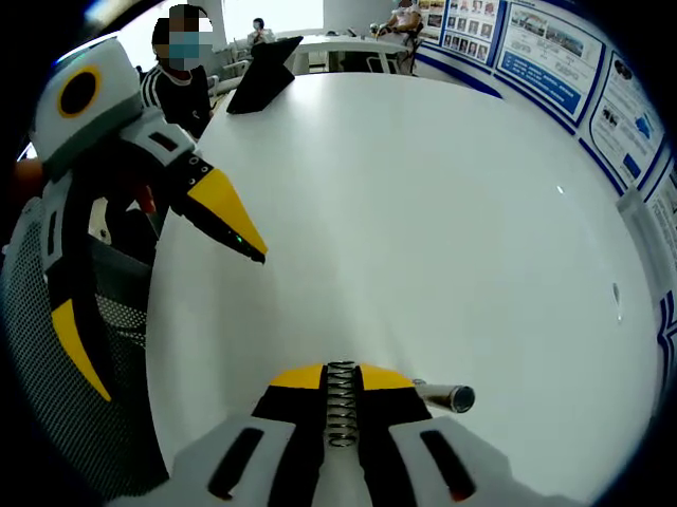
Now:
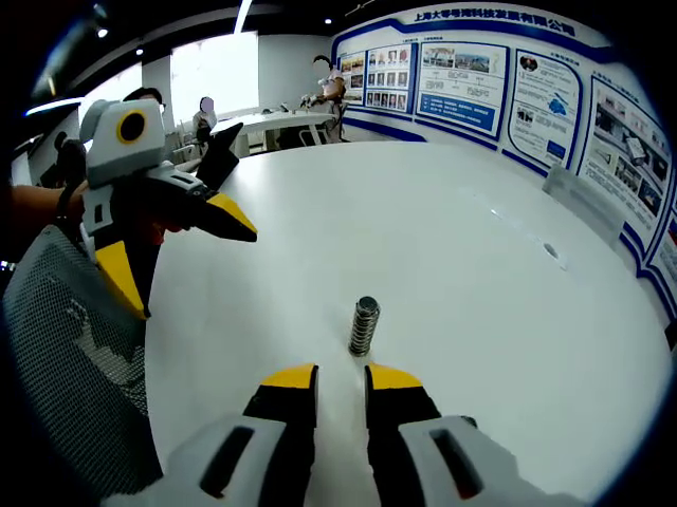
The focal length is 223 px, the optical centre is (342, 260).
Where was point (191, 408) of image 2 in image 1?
[195, 423]
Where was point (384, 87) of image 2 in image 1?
[465, 33]
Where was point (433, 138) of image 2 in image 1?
[510, 98]
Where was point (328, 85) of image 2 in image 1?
[403, 16]
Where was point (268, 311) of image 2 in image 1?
[299, 318]
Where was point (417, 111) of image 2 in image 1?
[498, 66]
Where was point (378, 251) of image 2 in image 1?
[462, 249]
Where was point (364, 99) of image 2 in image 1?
[441, 40]
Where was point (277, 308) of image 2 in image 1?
[313, 318]
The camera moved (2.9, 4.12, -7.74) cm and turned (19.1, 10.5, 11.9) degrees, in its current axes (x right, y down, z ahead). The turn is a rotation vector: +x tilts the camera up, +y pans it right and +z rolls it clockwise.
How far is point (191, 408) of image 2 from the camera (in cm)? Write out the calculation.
Match in image 1: (195, 423)
Lens distortion: too large to triangulate
Depth by eye ≈ 11.1 cm
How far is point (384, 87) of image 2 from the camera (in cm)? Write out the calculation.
Match in image 1: (465, 33)
Lens distortion: too large to triangulate
Depth by eye ≈ 245.0 cm
